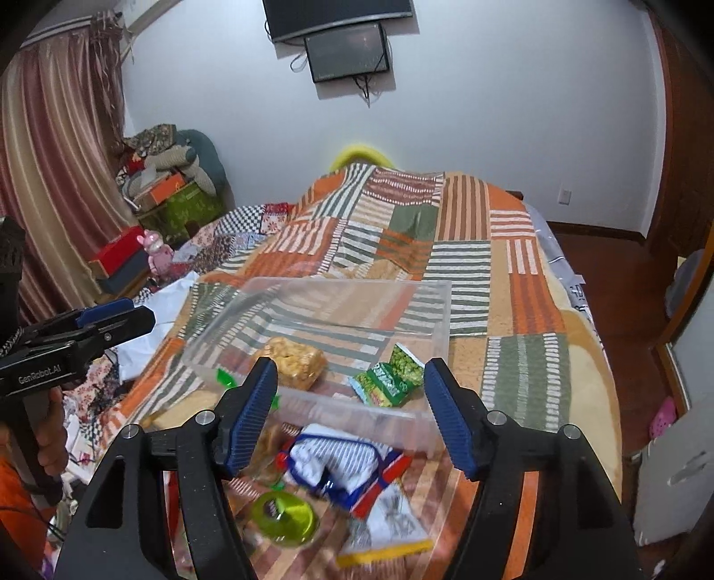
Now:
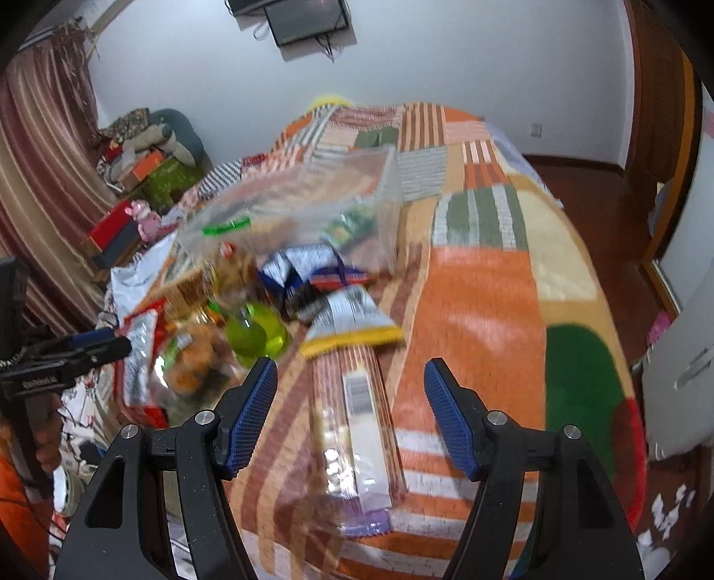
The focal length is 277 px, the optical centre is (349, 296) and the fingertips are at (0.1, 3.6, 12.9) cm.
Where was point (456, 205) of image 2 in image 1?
[506, 362]
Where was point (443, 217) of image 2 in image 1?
[492, 383]
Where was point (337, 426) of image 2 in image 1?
out of view
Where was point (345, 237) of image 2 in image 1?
[383, 402]
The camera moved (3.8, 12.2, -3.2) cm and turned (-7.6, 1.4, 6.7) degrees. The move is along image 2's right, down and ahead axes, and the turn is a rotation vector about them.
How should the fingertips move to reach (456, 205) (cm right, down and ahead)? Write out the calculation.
Match in image 1: (506, 362)
Lens distortion: too large to triangulate
Depth ~ 28.5 cm
Right of the camera ~ 12.2 cm
Down from the camera ~ -10.3 cm
Offset = (right, down, depth) - fingertips = (12.2, -10.3, 28.5) - (0.1, 3.6, 12.9) = (12.1, -13.9, 15.6) cm
Between the fingers? no
